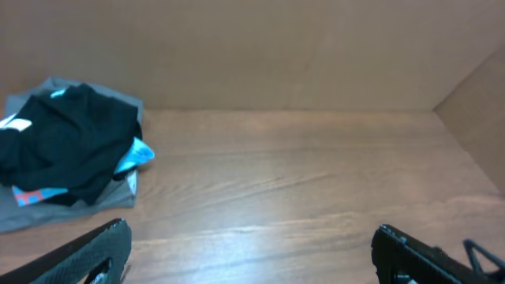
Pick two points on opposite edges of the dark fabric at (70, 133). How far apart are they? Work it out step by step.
Real span ~ 21.7 cm
Opposite edges: (46, 187), (91, 88)
Span in the image = sqrt((91 - 46)**2 + (187 - 88)**2) = 109 px
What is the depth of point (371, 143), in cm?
86.5
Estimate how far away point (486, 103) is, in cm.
89.0
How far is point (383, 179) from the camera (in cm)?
78.1
